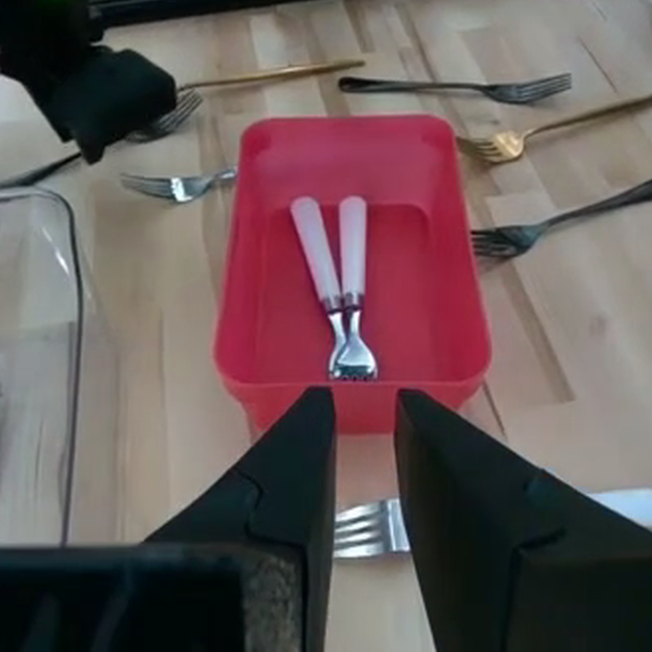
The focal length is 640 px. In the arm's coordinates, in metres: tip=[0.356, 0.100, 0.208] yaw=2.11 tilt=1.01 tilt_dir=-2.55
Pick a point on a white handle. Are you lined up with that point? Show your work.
White handle: at (309, 224)
Spot straight below the gripper: (376, 647)
Gap right in the image ≈ -0.028 m
Gap up in the image ≈ 0.241 m
Image right, in the arm's axes = (cos(yaw), sin(yaw)) = (cos(2.11), sin(2.11)) = (-0.513, 0.858)
Image up, in the arm's axes = (-sin(yaw), cos(yaw)) = (-0.858, -0.513)
Move = gap right × image right + gap up × image up = -0.028 × (-0.513, 0.858) + 0.241 × (-0.858, -0.513) = (-0.192, -0.148) m
New position = tip + move = (0.356, 0.100) + (-0.192, -0.148) = (0.164, -0.048) m
Length of the move = √((-0.192)² + (-0.148)²) = 0.242 m
Lined up (within 0.02 m)? 0.242 ≥ 0.02, so no
